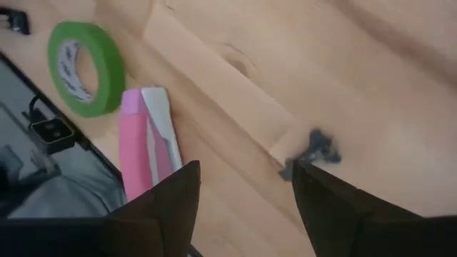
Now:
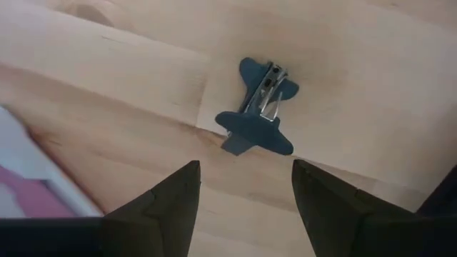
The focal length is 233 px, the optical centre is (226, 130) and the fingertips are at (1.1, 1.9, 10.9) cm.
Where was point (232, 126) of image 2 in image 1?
[290, 164]
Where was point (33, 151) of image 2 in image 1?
[170, 122]
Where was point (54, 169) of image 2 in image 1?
[173, 135]
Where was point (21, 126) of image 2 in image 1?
[169, 104]
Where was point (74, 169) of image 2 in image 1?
[180, 139]
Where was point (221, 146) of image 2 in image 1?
[277, 171]
